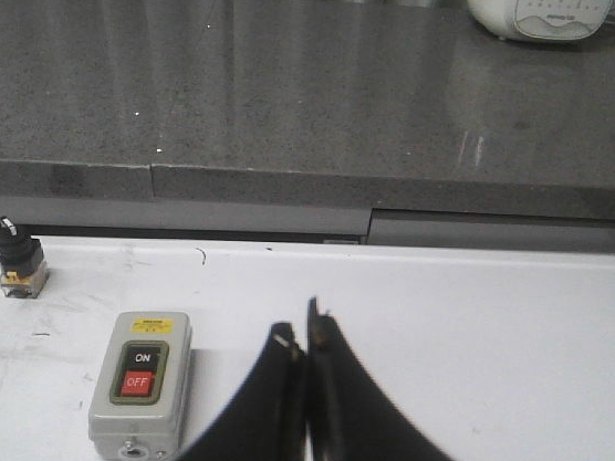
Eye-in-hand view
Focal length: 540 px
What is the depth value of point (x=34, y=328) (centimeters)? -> Around 46.9 cm.
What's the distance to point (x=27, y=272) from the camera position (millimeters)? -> Somewhere near 481 mm.
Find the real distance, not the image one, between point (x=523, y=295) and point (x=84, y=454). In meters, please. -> Close to 0.419 m.
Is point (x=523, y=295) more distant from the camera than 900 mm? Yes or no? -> No
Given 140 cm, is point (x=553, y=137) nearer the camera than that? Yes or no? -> Yes
